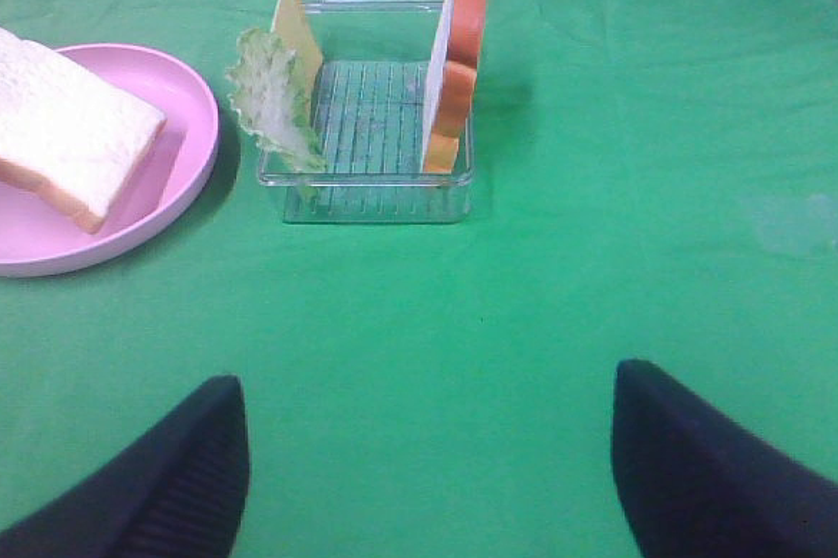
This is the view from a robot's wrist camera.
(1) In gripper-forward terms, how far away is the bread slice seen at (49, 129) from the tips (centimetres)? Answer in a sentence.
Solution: The axial distance from the jaws to the bread slice seen at (49, 129) is 37.6 centimeters.
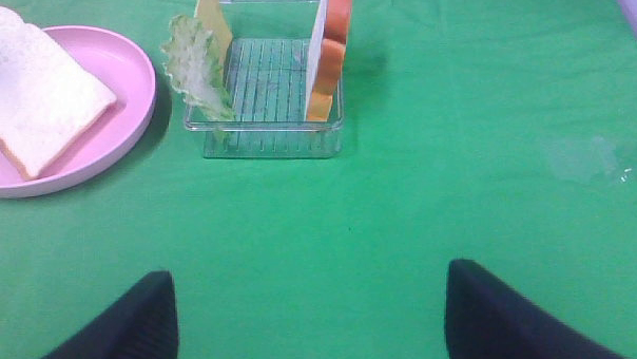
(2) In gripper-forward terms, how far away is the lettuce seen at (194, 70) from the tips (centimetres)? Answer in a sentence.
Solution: The axial distance from the jaws to the lettuce seen at (194, 70) is 33.9 centimeters.
